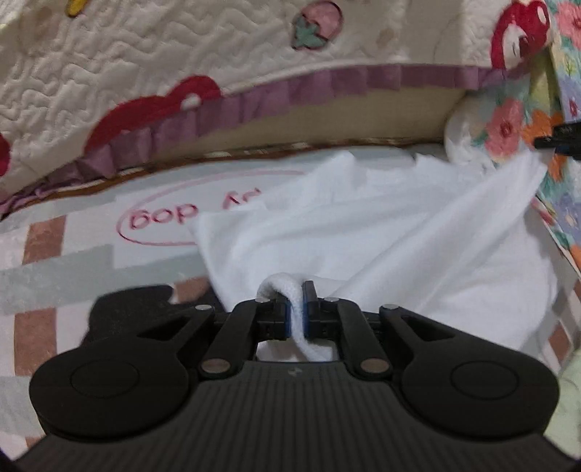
How far off is the patterned mat near 72,232 from whoever took this picture?
[1] 241 mm
[2] 160 mm
[3] 71 mm
[4] 107 mm
1
Can you measure pixel 435,53 to the white garment near 362,247?
[1] 341 mm
[2] 200 mm
[3] 579 mm
1
How far from the camera would you say the white garment near 362,247 is?
[1] 145 mm
[2] 517 mm
[3] 274 mm
3
Of the two, pixel 435,53 and the bear-print quilt near 145,73, which one is farther back?
[1] pixel 435,53
[2] the bear-print quilt near 145,73
1
